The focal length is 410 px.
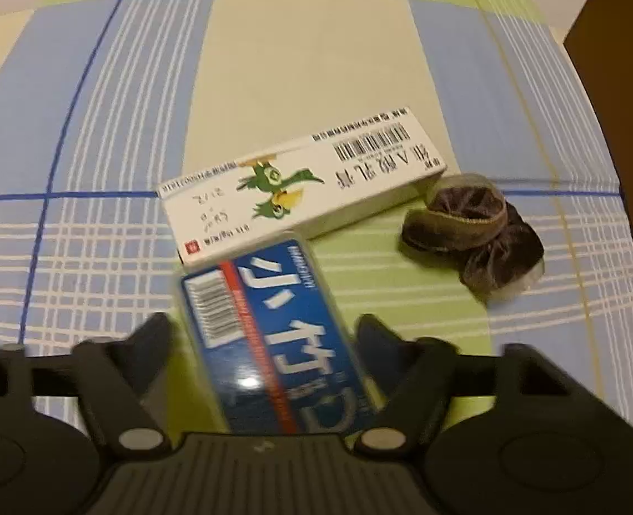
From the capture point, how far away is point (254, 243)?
0.517 feet

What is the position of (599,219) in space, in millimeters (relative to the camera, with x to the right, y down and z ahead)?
(186, -20, 223)

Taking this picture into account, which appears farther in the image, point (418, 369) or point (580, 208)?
point (580, 208)

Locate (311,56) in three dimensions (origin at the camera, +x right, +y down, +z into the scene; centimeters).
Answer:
(-0.1, -12.2, 23.3)

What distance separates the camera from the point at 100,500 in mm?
44

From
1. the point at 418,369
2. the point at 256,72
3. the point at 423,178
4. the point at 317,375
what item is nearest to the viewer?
the point at 418,369

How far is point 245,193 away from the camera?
16.6 cm

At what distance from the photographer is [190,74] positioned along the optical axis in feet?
0.709

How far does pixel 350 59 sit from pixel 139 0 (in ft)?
0.525

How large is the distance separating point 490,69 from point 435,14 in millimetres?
63

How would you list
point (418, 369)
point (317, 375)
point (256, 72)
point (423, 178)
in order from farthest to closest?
point (256, 72) > point (423, 178) > point (317, 375) > point (418, 369)

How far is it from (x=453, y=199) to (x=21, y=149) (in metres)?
0.229

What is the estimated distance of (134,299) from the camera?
16.9cm

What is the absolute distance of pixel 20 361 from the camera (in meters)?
0.073

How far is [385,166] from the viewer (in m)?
0.180

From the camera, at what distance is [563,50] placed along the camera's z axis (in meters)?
0.284

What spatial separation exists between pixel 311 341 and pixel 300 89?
149 millimetres

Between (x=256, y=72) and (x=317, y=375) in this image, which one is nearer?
(x=317, y=375)

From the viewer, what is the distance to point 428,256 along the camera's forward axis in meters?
0.198

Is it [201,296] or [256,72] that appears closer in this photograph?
[201,296]

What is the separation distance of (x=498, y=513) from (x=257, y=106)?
0.701ft

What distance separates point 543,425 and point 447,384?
0.97 inches

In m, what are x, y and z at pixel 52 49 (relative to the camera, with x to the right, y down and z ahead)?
(-0.175, -0.139, 0.210)
